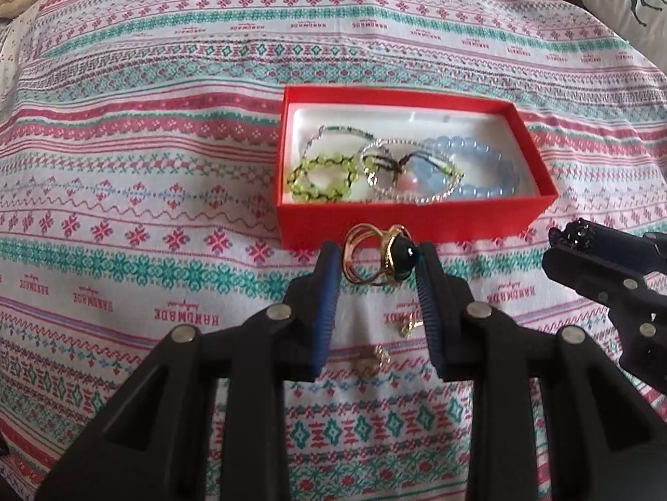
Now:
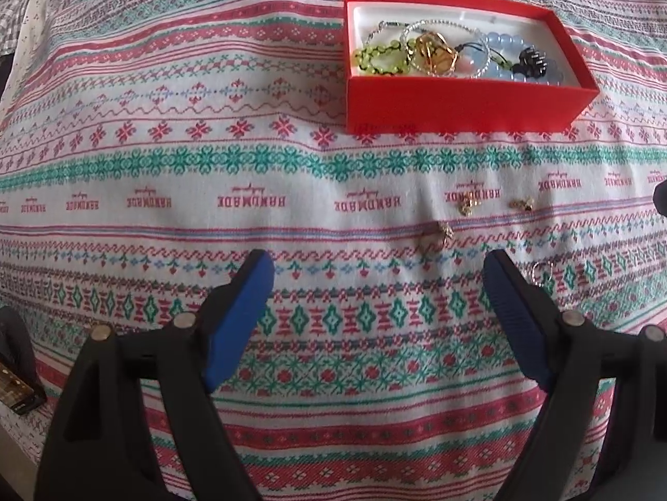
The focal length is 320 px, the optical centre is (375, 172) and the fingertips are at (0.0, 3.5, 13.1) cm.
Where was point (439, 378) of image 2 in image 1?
[376, 489]
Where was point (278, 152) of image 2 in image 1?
[212, 270]
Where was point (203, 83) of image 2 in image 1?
[143, 184]
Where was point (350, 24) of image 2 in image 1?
[288, 132]
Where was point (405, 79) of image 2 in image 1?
[338, 206]
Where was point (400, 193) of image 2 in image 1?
[335, 316]
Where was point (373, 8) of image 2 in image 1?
[315, 111]
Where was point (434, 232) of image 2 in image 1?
[370, 356]
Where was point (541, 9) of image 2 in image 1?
[500, 101]
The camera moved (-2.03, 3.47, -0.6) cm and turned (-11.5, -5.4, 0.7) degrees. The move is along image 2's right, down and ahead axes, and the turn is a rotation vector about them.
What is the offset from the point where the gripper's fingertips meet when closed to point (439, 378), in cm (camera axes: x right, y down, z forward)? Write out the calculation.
Same point in image 1: (376, 489)
Lens distortion: too large to triangulate
Depth ~ 14.2 cm
Right of the camera ~ 3.4 cm
Down from the camera ~ 10.9 cm
Offset = (right, down, depth) - fingertips = (3.4, 10.9, 14.2) - (0.0, 3.5, 13.1) = (3.4, 7.4, 1.1) cm
If I closed now, would that point be between the fingertips? no
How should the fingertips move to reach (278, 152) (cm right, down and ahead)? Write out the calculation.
Same point in image 1: (212, 270)
Lens distortion: too large to triangulate
Depth ~ 18.0 cm
Right of the camera ~ -5.6 cm
Down from the camera ~ -1.2 cm
Offset = (right, down, depth) - fingertips = (-5.6, -1.2, 18.0) - (0.0, 3.5, 13.1) = (-5.6, -4.7, 4.9) cm
If I closed now, would that point be between the fingertips? no
